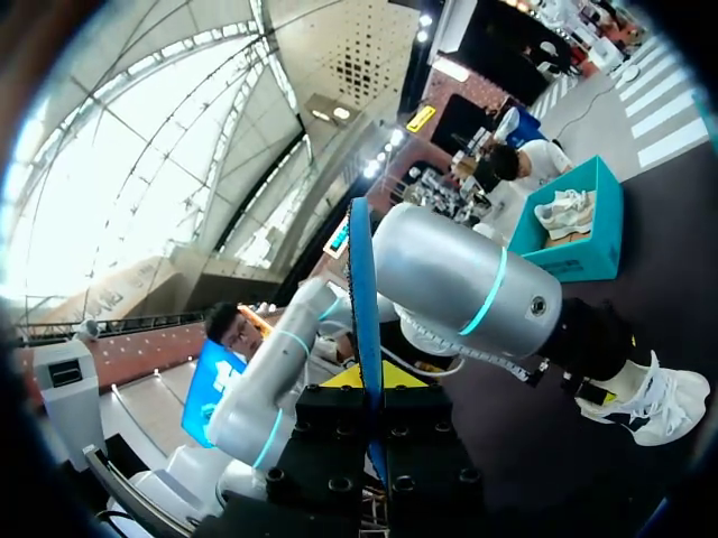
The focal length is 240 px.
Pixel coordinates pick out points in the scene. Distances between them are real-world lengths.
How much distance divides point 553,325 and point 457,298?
0.099m

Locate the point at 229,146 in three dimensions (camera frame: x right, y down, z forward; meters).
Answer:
(-2.989, -2.663, 3.640)

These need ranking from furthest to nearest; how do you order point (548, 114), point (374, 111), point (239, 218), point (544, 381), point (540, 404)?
point (374, 111) > point (239, 218) > point (548, 114) > point (544, 381) > point (540, 404)

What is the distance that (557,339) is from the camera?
17.6 cm

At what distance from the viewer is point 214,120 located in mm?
2904

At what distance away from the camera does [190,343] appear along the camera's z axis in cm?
272.8

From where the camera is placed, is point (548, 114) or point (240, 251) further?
point (240, 251)

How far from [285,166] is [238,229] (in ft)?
6.715

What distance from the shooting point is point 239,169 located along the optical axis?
4.300 metres

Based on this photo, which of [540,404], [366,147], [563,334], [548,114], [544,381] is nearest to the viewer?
[563,334]

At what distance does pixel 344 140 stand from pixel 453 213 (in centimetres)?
368.8

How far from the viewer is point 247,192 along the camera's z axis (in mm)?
4950

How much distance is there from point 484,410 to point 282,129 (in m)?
6.391

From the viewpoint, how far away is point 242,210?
197.64 inches

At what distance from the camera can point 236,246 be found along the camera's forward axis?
17.334ft

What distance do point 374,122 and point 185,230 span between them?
554.6 centimetres

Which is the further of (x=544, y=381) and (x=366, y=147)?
(x=366, y=147)

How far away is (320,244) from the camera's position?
7.286 metres

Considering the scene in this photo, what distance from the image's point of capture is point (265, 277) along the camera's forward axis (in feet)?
22.429

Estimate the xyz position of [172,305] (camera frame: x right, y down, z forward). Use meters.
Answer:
(-4.380, 0.640, 3.683)

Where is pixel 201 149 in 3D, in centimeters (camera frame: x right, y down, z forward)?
(-324.5, -236.2, 305.3)

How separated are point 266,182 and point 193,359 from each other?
4.440 meters

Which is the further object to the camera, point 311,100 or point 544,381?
point 311,100
